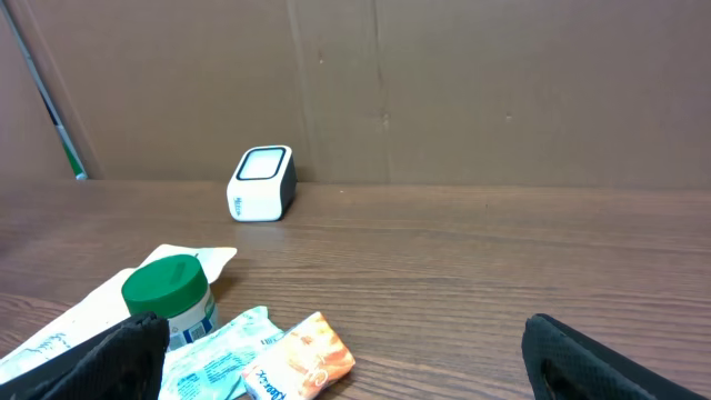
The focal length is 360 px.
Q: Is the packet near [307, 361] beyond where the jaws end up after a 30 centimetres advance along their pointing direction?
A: no
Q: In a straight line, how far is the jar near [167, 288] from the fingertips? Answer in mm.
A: 258
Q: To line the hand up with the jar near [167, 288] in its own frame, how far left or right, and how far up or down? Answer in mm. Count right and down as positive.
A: [-155, 121]
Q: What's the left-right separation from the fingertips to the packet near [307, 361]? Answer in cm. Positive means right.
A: -3.5
